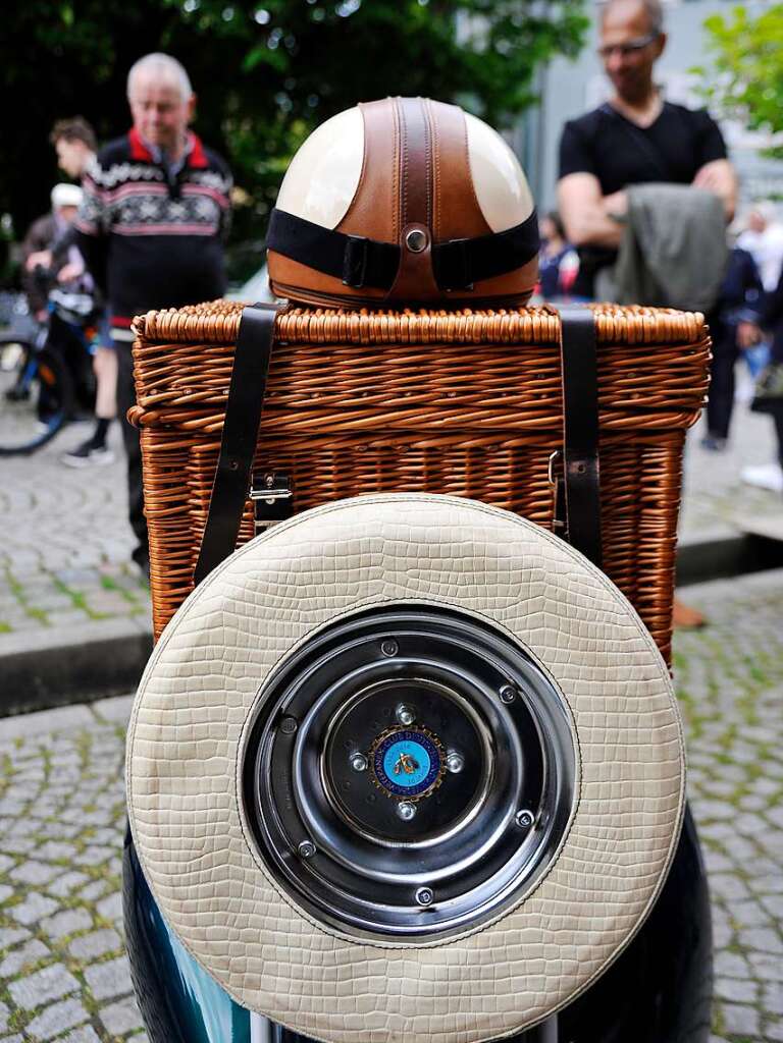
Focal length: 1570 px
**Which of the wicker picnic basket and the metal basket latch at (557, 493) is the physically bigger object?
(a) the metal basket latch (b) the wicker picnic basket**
(b)

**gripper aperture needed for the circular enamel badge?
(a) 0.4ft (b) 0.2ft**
(b)

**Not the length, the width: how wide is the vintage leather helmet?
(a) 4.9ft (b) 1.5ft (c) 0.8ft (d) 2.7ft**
(c)

